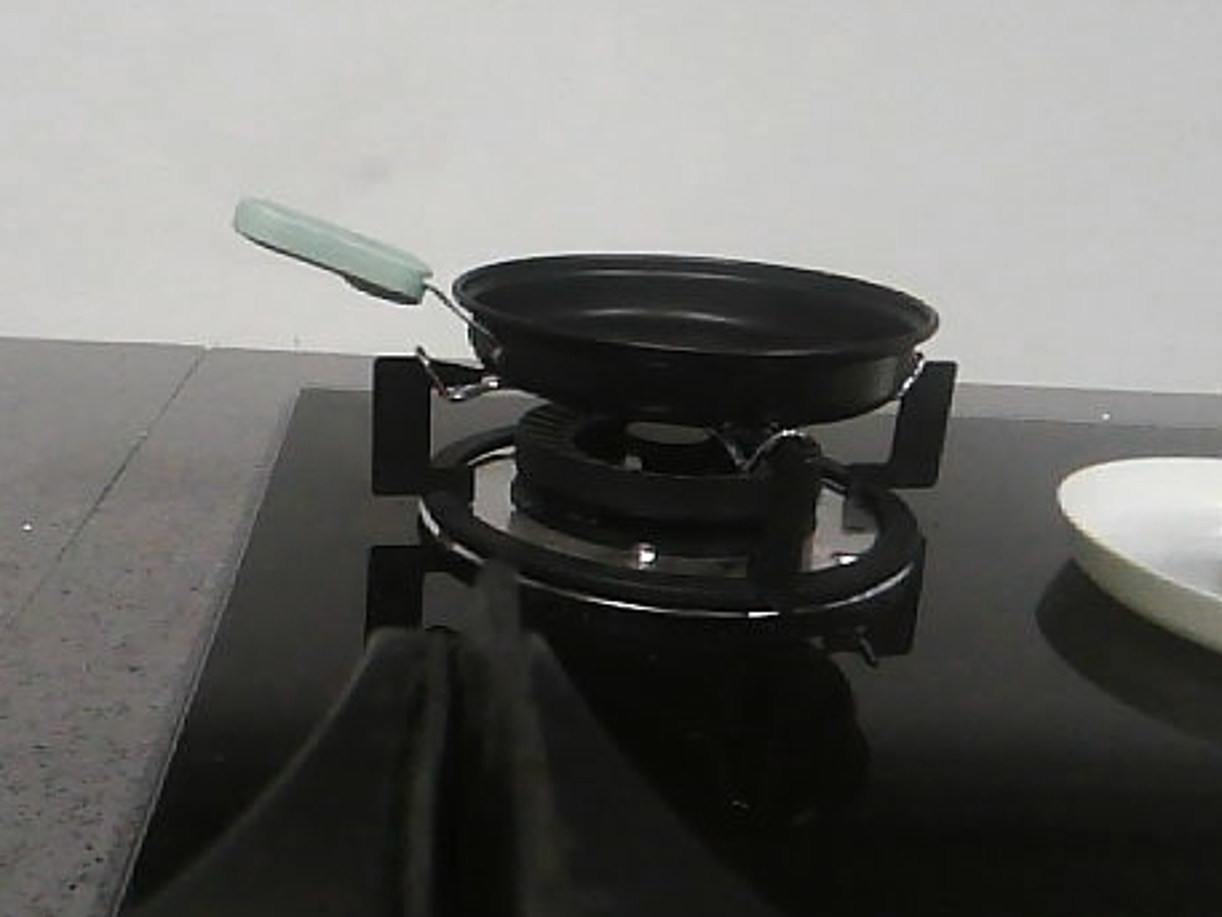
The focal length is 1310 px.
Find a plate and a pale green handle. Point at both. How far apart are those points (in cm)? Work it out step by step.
Plate: pixel (1153, 517), depth ≈ 50.0 cm
Pale green handle: pixel (375, 268), depth ≈ 41.8 cm
Gap across the image ≈ 30.1 cm
Depth gap = 50.0 - 41.8 = 8.2 cm
Distance = sqrt(gap across the image^2 + depth gap^2) = sqrt(30.1^2 + 8.2^2) = 31.2 cm
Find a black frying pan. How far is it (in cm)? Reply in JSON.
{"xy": [731, 356], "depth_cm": 38.9}
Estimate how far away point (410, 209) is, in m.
0.728
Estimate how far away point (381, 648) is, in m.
0.117
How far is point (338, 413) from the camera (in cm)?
62.1
